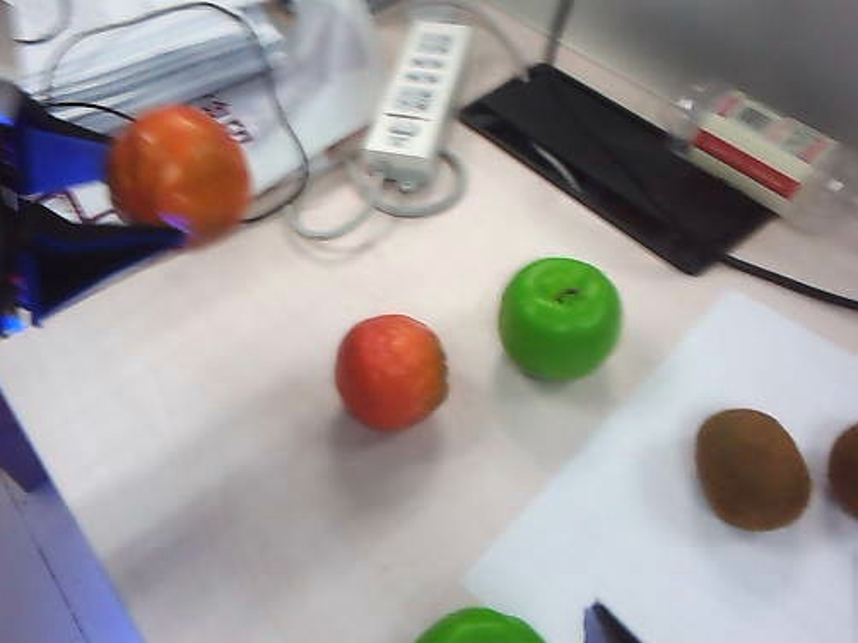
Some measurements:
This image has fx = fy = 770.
If my eyes are on the apple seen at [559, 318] and I'm where the camera is, should I glance left or right to spot the kiwi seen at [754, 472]? -> right
Sweeping left in the camera image, does the gripper travel away from or toward the apple? -> away from
Which side, left or right, should the arm veer to deliberately nudge the kiwi? -> right
